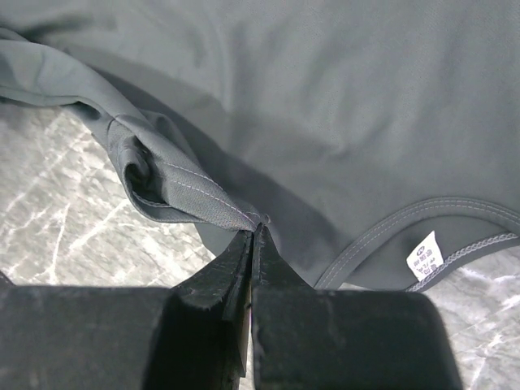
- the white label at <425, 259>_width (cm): 2.3
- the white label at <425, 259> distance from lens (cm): 21.1
